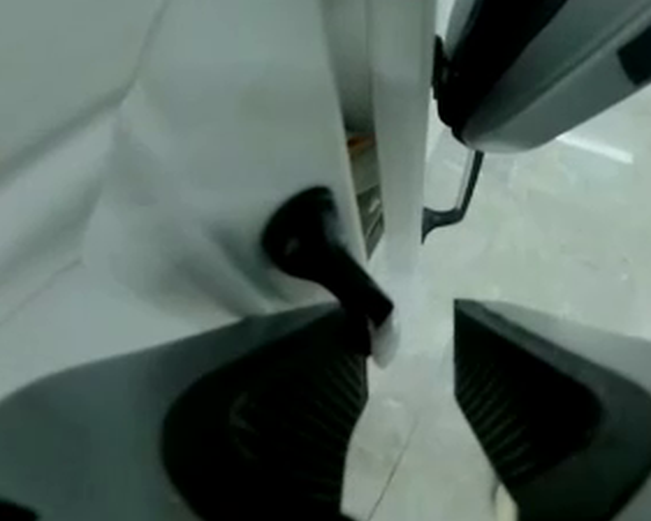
Distance between the spot at 608,253 and the spot at 452,59 please
Use inches. Tell me briefly.
=> ~29.0 in
How far does the camera sit from the spot at 617,216? Use inches. Tell me briefly.
=> Looks like 24.0 in.
Depth estimate for the spot at 499,188, please. Use inches. Tell me briefly.
=> It's roughly 27.5 in from the lens.
